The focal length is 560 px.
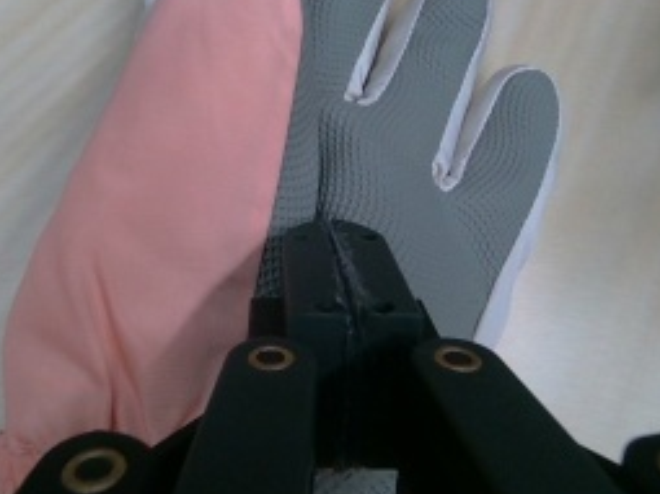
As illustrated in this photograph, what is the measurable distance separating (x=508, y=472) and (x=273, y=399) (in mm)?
25

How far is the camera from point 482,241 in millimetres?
143

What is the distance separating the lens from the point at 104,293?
10.9cm

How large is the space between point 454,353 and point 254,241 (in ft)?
0.178

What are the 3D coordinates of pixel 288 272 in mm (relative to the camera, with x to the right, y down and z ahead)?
(-7, 4, 91)

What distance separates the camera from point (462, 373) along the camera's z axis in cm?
7.1

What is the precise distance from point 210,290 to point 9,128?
3.01 inches

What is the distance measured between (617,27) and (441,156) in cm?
9.9

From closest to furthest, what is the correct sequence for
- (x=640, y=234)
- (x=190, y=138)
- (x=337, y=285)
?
(x=337, y=285) < (x=190, y=138) < (x=640, y=234)

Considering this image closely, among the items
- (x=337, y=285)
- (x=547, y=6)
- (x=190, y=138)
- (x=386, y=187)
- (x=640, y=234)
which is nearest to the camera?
(x=337, y=285)

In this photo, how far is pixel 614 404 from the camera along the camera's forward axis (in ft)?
0.521

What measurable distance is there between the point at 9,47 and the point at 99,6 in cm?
2.8

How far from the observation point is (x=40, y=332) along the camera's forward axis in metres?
0.105

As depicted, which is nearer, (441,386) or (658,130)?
(441,386)

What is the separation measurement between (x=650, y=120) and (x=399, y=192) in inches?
4.27

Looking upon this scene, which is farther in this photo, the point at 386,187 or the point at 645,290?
the point at 645,290

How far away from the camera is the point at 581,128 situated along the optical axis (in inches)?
7.30

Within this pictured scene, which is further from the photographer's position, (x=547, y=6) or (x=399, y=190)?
(x=547, y=6)

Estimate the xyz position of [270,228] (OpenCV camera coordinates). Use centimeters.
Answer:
(-1.3, -0.4, 11.9)

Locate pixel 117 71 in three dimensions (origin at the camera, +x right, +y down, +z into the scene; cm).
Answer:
(-6.0, -5.0, 15.2)

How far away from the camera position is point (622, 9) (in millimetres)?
207

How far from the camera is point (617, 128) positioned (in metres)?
0.189

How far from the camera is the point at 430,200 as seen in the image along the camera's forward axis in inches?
5.64
